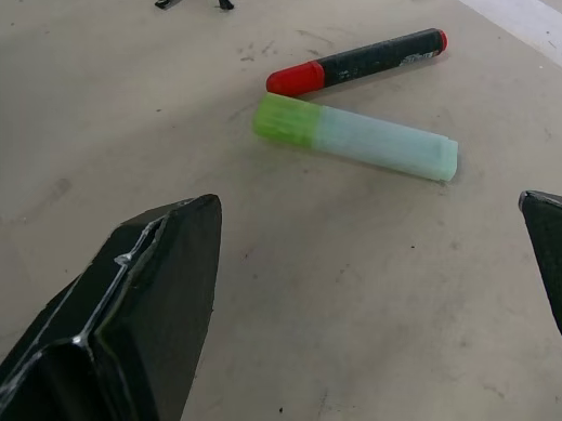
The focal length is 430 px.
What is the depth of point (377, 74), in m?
0.239
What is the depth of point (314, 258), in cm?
17.4
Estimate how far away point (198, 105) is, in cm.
22.0
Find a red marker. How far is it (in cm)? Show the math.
Pixel: (313, 75)
Edge pixels: (353, 50), (360, 77)
Span in the image = √((360 − 353)² + (77 − 50)²) = 28 px
Physical span ≈ 1.5 cm
Depth = focal length × physical span ÷ span in the image = 430 × 1.5 ÷ 28 = 23.0 cm
